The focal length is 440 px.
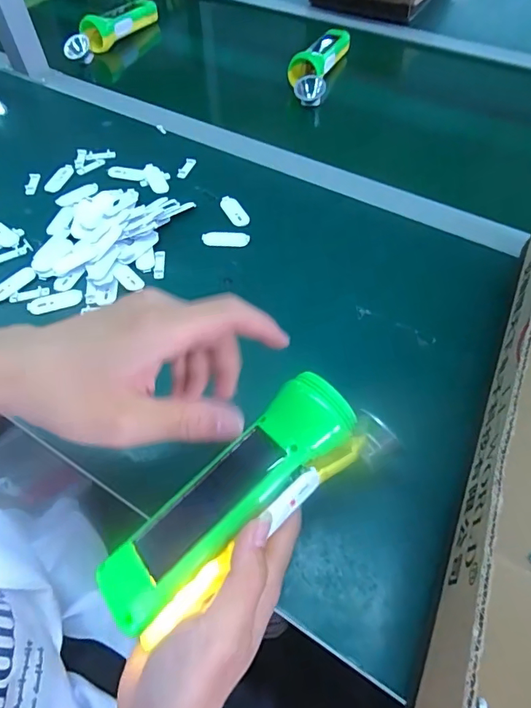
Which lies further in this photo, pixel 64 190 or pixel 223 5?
pixel 223 5

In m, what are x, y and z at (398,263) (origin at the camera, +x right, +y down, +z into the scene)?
(0.139, -0.098, 0.457)

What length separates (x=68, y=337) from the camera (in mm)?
219

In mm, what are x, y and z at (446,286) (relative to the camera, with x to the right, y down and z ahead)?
(179, -69, 432)

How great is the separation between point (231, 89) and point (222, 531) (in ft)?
2.41

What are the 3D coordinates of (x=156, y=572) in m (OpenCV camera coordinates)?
(-0.055, 0.109, 0.235)

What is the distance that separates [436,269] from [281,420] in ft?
0.90

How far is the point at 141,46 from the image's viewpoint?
31.88 inches

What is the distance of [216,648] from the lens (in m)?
0.21

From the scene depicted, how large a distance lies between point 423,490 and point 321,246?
0.881 ft

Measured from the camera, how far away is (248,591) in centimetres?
22.5

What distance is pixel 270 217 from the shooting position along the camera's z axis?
0.50m

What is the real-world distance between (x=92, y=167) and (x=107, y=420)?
0.46 m

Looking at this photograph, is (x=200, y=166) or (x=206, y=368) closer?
(x=206, y=368)

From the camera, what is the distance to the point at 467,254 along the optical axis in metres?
0.46

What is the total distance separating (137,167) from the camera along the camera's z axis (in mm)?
535

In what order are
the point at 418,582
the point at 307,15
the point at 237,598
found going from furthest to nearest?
the point at 307,15
the point at 418,582
the point at 237,598

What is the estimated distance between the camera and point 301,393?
0.27 m

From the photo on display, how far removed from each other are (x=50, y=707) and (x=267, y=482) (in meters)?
0.21

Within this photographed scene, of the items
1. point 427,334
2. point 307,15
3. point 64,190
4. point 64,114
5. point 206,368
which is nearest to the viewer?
point 206,368

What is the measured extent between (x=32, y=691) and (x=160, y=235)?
15.19 inches

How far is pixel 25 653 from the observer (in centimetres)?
28.5

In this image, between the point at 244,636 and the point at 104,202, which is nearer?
the point at 244,636
